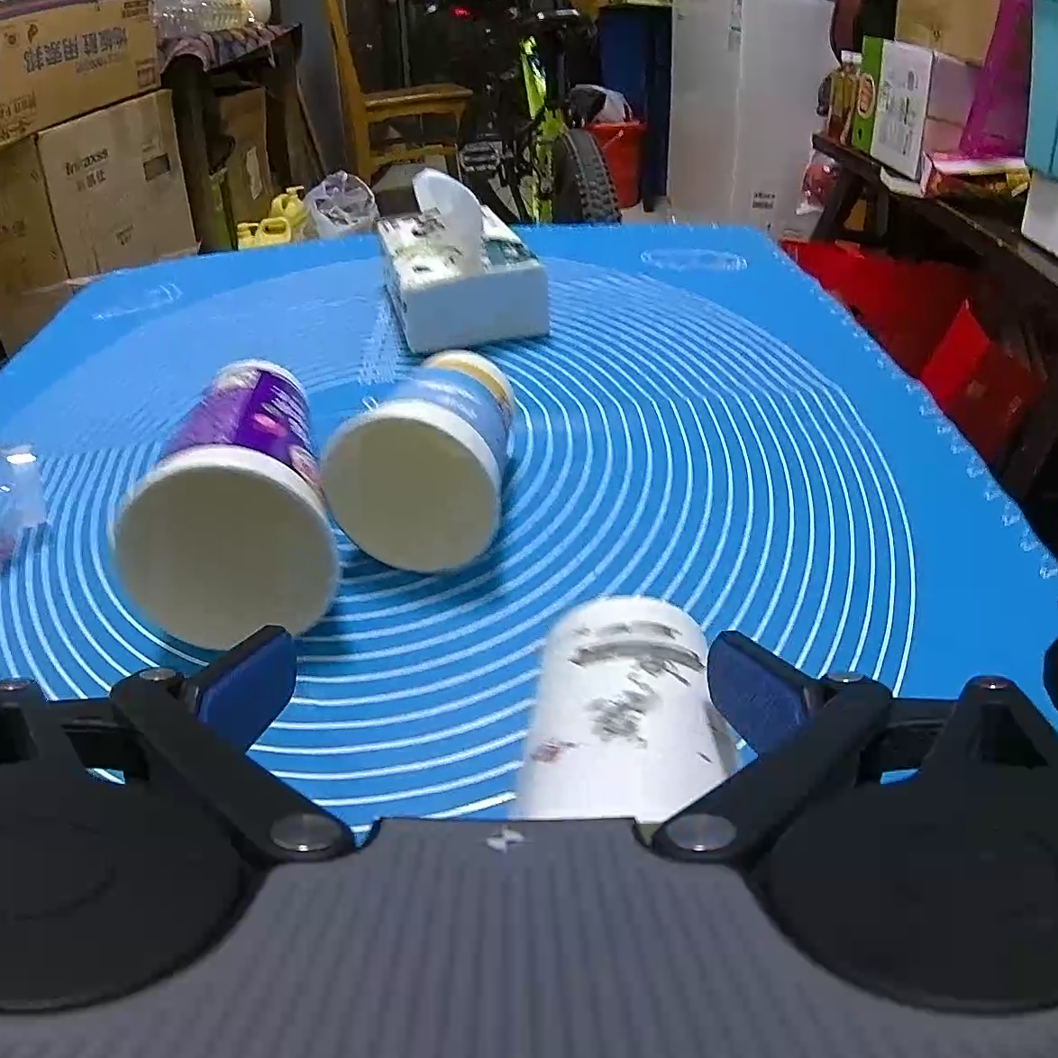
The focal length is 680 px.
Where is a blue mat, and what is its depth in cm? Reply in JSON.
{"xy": [730, 473], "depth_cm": 30.5}
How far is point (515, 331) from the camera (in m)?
0.405
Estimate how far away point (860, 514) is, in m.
0.277
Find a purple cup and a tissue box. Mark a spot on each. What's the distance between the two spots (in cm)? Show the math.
Purple cup: pixel (234, 500), depth ≈ 20.0 cm
Tissue box: pixel (464, 279), depth ≈ 37.8 cm
Gap across the image ≈ 13.6 cm
Depth gap = 37.8 - 20.0 = 17.8 cm
Straight-line distance = √(gap across the image² + depth gap²) = √(13.6² + 17.8²) = 22.4 cm
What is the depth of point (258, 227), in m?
1.443
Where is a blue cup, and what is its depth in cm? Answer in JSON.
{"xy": [424, 464], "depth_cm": 23.4}
